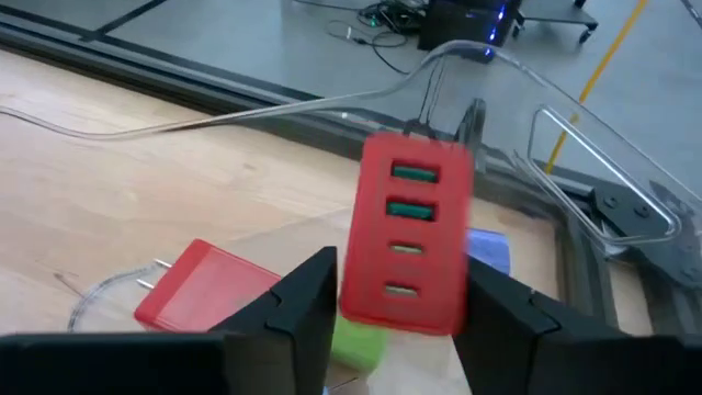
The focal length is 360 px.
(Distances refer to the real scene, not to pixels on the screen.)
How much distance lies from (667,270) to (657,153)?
6.614 ft

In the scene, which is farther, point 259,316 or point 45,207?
point 45,207

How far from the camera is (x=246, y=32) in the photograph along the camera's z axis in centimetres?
202.9

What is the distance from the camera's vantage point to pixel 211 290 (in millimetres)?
164

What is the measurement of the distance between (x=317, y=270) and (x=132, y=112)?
26.4cm

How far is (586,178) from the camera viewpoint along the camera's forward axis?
0.248 metres

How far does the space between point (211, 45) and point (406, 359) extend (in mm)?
2116

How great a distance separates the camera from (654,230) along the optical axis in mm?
226

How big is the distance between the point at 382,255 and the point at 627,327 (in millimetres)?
193

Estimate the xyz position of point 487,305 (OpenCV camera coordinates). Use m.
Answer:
(0.028, 0.022, 0.073)

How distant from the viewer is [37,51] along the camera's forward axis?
11.86 inches

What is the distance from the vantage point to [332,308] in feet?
0.300

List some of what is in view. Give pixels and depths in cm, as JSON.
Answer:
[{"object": "red charger", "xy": [408, 233], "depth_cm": 8.2}]

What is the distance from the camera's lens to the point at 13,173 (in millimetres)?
228

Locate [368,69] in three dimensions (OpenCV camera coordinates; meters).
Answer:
(0.083, -0.703, 1.910)

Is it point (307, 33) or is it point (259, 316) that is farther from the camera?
point (307, 33)

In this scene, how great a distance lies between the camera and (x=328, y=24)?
7.174ft

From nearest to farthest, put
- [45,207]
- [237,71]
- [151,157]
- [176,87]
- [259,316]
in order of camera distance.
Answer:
1. [259,316]
2. [45,207]
3. [151,157]
4. [176,87]
5. [237,71]
